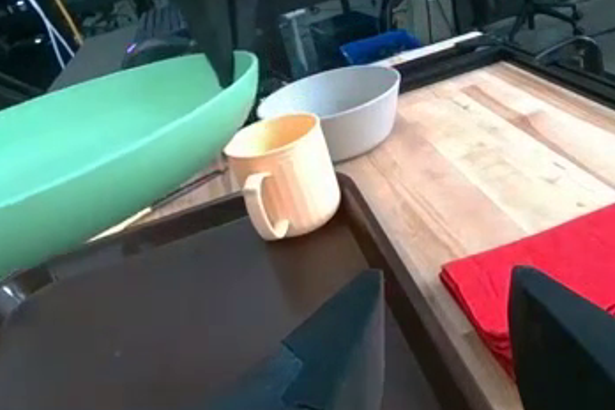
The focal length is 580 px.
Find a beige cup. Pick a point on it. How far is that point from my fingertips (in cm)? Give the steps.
Where the fingertips would meet: pixel (445, 290), depth ≈ 10.9 cm
Beige cup: pixel (281, 167), depth ≈ 47.0 cm
Ahead = object depth - fingertip depth = 47.0 - 10.9 = 36.1 cm
Right of the fingertips ≈ -9.9 cm
Down from the fingertips ≈ -4.0 cm
Distance = √(ahead² + right² + down²) = √(36.1² + (-9.9)² + (-4.0)²) = 37.6 cm
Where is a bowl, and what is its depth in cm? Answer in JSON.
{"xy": [349, 85], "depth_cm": 72.0}
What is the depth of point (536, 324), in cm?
8.6
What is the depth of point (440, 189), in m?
0.537
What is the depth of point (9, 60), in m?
3.421
